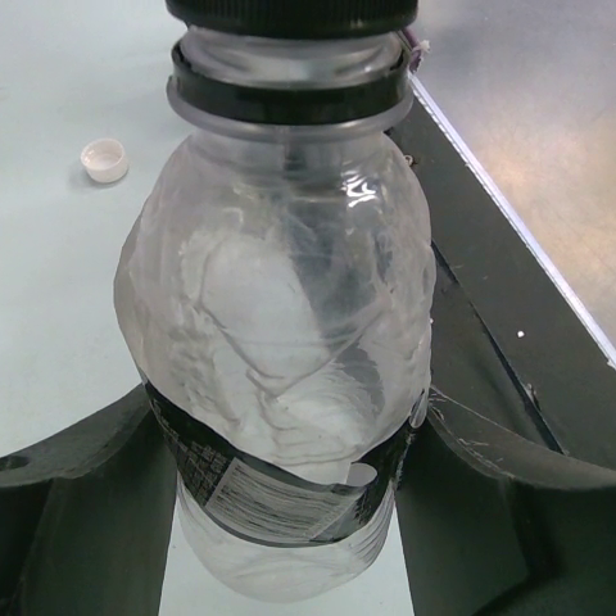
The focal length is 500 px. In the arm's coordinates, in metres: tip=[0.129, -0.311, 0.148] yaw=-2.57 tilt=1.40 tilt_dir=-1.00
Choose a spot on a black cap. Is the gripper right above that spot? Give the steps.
Black cap: at (303, 19)
Where the gripper would land: (288, 371)
Error right in the picture ≈ 0.005 m
Error up in the picture ≈ -0.004 m
Picture right, in the arm's axes = (cos(yaw), sin(yaw)) = (cos(-2.57), sin(-2.57)) = (-0.841, -0.541)
Picture up, in the arm's axes = (-sin(yaw), cos(yaw)) = (0.541, -0.841)
Move = error right · picture right + error up · picture up = 0.005 · (-0.841, -0.541) + (-0.004) · (0.541, -0.841) = (-0.006, 0.001) m
Target = tip + move = (0.129, -0.311) + (-0.006, 0.001) = (0.123, -0.310) m
Distance to move = √((-0.006)² + 0.001²) = 0.006 m
Lined up (within 0.02 m)? 0.006 < 0.02, so yes
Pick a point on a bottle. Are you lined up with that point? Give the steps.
Bottle: at (277, 270)
Where the gripper would land: (288, 371)
Error right in the picture ≈ 0.001 m
Error up in the picture ≈ -0.019 m (as if seen from straight overhead; perspective puts the point's pixel above the landing spot)
Picture right, in the arm's axes = (cos(yaw), sin(yaw)) = (cos(-2.57), sin(-2.57)) = (-0.841, -0.541)
Picture up, in the arm's axes = (-sin(yaw), cos(yaw)) = (0.541, -0.841)
Move = error right · picture right + error up · picture up = 0.001 · (-0.841, -0.541) + (-0.019) · (0.541, -0.841) = (-0.011, 0.015) m
Target = tip + move = (0.129, -0.311) + (-0.011, 0.015) = (0.118, -0.296) m
Distance to move = √((-0.011)² + 0.015²) = 0.019 m
Lined up (within 0.02 m)? 0.019 < 0.02, so yes
